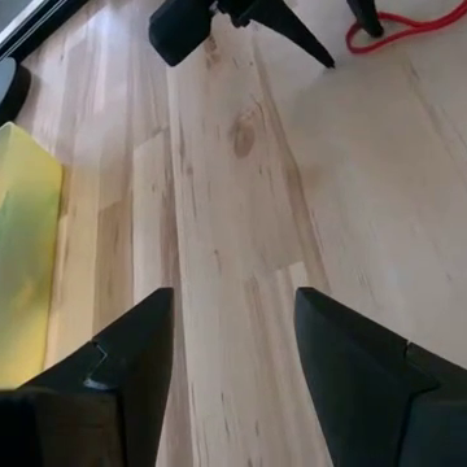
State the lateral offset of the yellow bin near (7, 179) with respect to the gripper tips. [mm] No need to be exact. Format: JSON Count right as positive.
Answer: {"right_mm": -190}
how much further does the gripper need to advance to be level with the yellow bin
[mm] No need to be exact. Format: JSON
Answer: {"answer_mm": 277}
